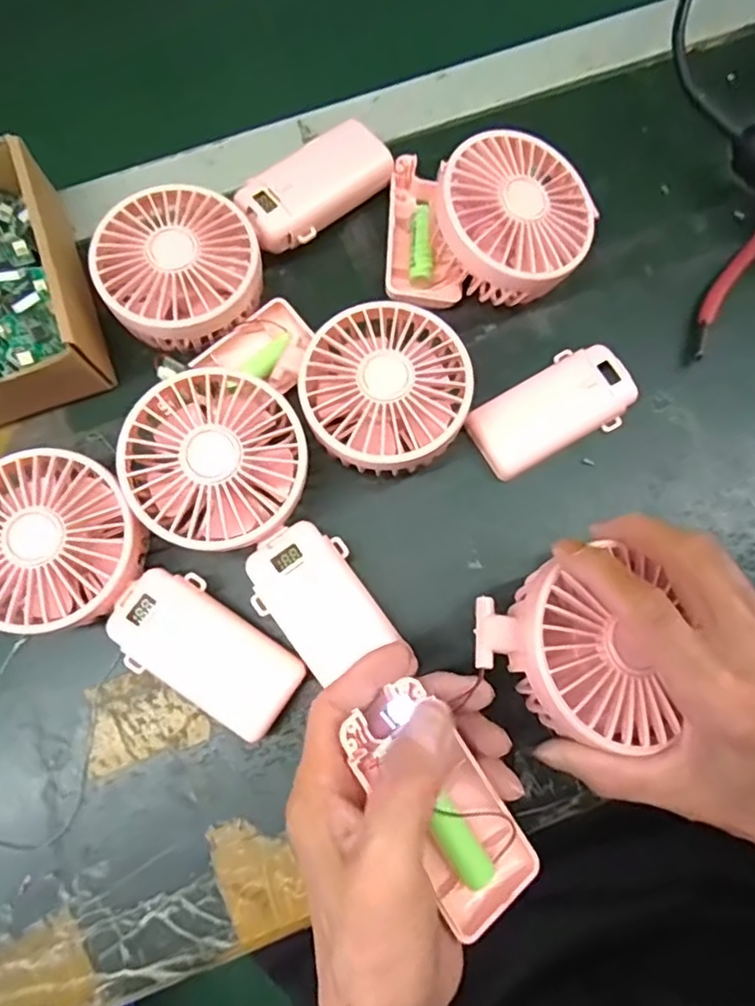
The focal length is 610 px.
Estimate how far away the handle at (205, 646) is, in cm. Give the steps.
Edges: (123, 594), (286, 706)
True size ≈ 9.9 cm
Size in pixels = √((286 - 123)² + (706 - 594)²) = 198 px
Depth = focal length · true size / size in pixels = 610 · 9.9 / 198 = 30.5 cm
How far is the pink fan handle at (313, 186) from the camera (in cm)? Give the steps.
Edges: (254, 230), (385, 145)
True size ≈ 9.5 cm
Size in pixels = √((385 - 254)² + (230 - 145)²) = 156 px
Depth = focal length · true size / size in pixels = 610 · 9.5 / 156 = 37.1 cm
